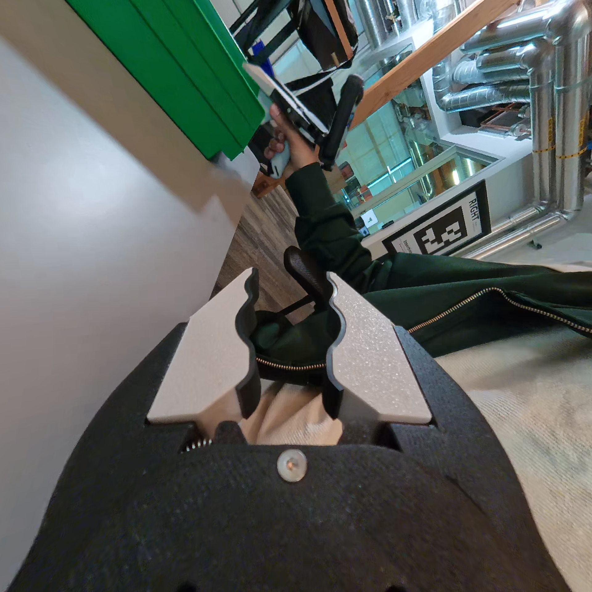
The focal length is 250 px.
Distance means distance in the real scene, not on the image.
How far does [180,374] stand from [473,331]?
11.28 inches

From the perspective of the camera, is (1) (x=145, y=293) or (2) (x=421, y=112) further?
(2) (x=421, y=112)

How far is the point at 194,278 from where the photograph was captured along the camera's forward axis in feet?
0.688

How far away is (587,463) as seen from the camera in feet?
0.503

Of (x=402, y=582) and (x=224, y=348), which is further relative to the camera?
(x=224, y=348)

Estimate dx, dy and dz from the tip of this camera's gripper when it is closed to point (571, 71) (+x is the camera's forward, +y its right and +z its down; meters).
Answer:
(1.528, 1.862, -1.508)

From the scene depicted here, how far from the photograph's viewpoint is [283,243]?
2938mm

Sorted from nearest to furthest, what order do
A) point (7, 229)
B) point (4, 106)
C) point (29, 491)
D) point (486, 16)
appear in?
point (29, 491)
point (7, 229)
point (4, 106)
point (486, 16)

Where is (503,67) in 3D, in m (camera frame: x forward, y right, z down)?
(2.139, 1.783, -1.969)

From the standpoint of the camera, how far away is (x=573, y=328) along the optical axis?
200 mm

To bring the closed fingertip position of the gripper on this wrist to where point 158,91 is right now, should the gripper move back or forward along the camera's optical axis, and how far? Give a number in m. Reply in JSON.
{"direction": "forward", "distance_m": 0.138}

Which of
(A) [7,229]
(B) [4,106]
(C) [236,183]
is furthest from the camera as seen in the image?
(C) [236,183]

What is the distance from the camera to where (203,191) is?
11.66 inches

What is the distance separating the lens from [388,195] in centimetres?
381.5

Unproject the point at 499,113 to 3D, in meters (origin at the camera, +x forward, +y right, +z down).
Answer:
(3.155, 2.587, -2.320)

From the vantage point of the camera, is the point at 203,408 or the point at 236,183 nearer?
the point at 203,408

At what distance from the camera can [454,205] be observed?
749mm

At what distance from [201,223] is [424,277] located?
308mm

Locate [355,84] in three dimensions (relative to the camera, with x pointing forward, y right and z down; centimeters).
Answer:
(36.0, 8.6, -30.6)

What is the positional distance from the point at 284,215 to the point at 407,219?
5.437ft

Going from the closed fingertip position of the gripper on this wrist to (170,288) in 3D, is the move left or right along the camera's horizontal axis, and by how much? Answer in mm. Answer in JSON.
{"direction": "left", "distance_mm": 93}

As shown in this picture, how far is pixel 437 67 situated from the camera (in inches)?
121.00

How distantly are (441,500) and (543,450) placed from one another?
0.194 metres

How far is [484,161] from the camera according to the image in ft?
9.703

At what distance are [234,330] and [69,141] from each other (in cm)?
19.3

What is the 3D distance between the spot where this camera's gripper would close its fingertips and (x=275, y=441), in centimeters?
14.6

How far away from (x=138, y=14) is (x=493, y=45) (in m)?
3.197
